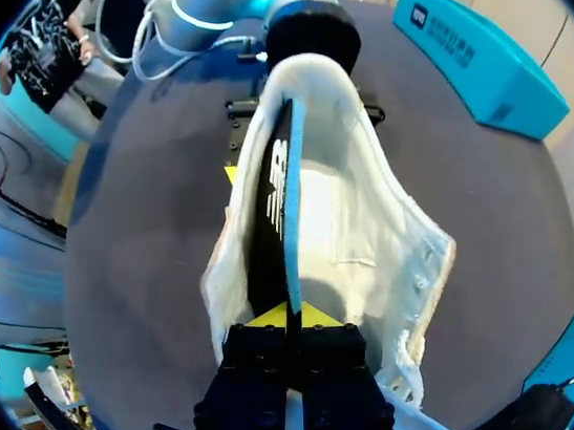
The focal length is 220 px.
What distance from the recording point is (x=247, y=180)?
0.113 metres

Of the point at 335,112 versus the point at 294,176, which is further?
the point at 335,112

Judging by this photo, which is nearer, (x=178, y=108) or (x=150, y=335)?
(x=150, y=335)

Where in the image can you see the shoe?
(375, 228)

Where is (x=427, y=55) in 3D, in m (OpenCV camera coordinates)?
(0.272, -0.322, 0.283)

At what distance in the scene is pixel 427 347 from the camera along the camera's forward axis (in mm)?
144

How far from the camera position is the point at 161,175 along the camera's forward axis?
0.219 meters

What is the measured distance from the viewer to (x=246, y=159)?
0.113m

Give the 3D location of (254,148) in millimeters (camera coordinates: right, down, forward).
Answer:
(-18, -36, 116)

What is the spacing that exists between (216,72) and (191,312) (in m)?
0.325

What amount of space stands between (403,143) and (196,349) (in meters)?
0.297

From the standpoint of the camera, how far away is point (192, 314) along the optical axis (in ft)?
0.553

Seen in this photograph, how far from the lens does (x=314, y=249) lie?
0.166 meters

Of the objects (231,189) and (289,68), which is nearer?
(289,68)

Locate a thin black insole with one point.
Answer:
(278, 211)

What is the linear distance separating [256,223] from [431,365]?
20.3cm

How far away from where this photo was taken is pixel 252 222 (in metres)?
0.116

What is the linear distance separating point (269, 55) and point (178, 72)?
26.9 cm

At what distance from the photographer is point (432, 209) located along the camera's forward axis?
188 millimetres
